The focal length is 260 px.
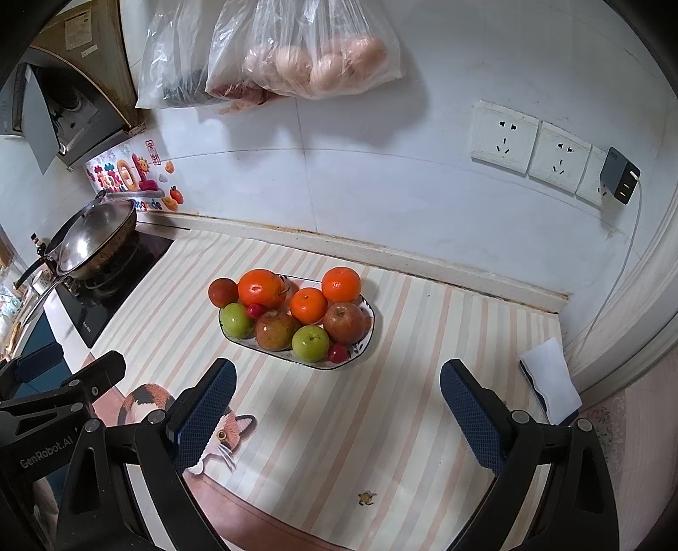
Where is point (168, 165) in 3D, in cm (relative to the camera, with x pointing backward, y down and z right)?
(-52.4, -31.6, -43.8)

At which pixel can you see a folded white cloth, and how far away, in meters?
[551, 382], 0.302 meters

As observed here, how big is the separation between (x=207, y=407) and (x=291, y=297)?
344 mm

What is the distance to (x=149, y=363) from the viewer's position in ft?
1.316

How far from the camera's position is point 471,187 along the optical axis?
1.084 ft

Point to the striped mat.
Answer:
(407, 407)

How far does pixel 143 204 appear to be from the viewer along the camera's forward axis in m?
0.713

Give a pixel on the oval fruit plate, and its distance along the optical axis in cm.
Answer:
[368, 335], 39.2 cm

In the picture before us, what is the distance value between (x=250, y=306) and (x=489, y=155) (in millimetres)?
415

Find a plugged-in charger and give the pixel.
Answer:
(621, 175)

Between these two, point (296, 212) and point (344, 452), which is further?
point (296, 212)

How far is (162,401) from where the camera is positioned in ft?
1.155

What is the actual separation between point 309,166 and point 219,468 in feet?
1.644

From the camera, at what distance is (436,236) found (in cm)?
42.5

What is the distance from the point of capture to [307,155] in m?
0.397

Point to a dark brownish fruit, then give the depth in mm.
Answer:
[222,291], 411 mm

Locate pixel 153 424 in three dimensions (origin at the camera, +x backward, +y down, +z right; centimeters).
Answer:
(-6.2, 4.5, -6.1)

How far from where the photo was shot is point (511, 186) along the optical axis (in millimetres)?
298

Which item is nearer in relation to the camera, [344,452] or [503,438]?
[503,438]

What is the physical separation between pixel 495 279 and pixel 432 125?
0.295 m

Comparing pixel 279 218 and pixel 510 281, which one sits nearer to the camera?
pixel 510 281

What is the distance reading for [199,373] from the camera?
0.388 metres
